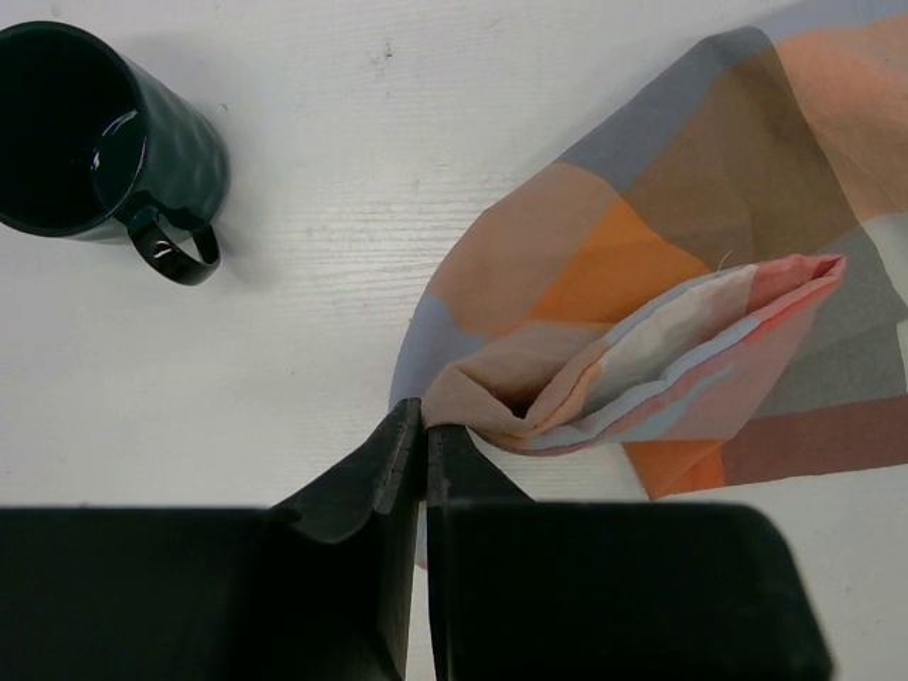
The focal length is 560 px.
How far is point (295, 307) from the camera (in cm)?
31.4
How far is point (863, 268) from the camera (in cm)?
28.6
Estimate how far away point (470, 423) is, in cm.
13.2
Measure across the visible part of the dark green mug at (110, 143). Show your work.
Real span ≈ 7.4 cm
Endpoints: (80, 235), (136, 66)
Apparent span = √((136 − 80)² + (235 − 66)²) = 178 px
